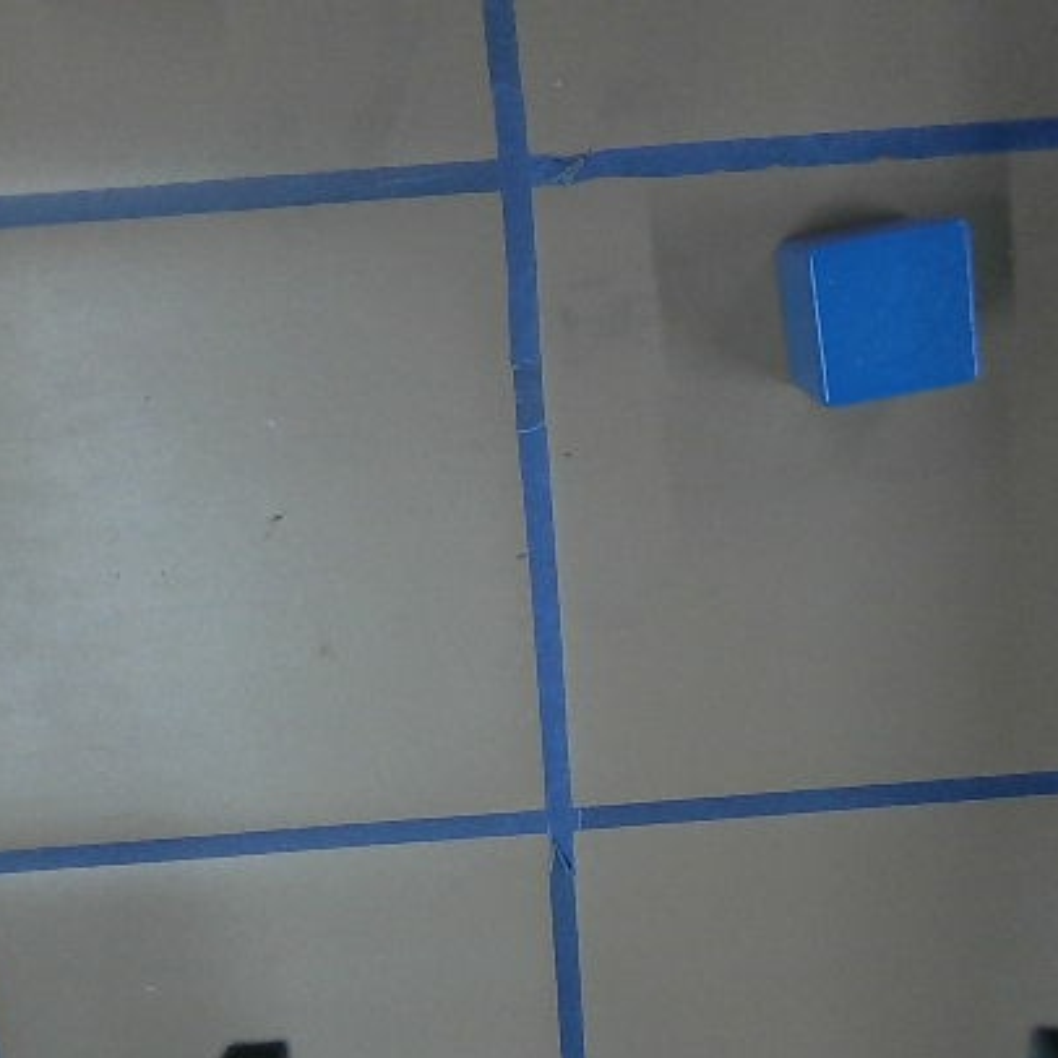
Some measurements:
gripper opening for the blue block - 2.3 in
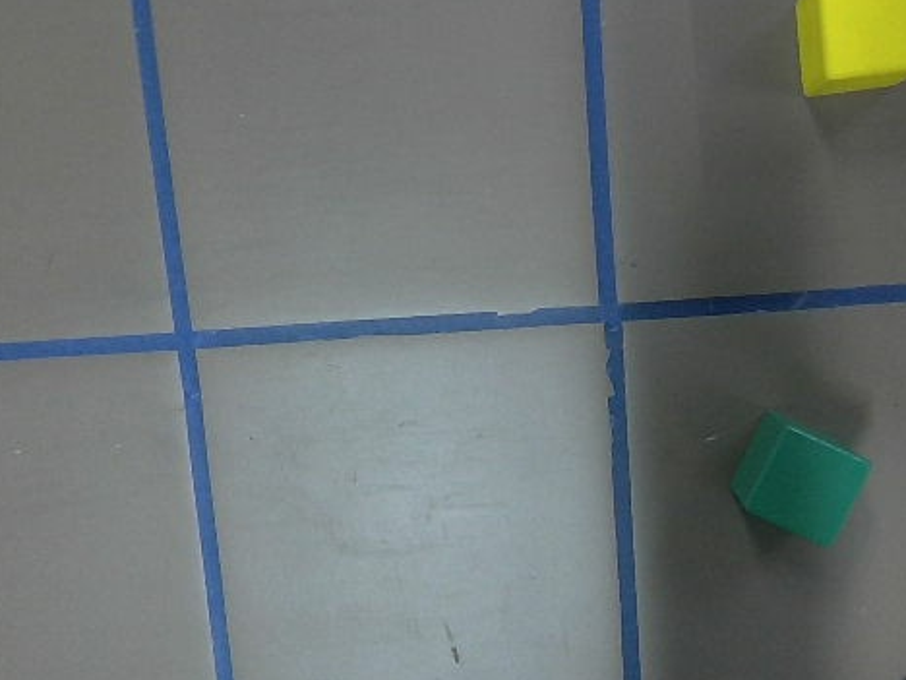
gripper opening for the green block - 2.4 in
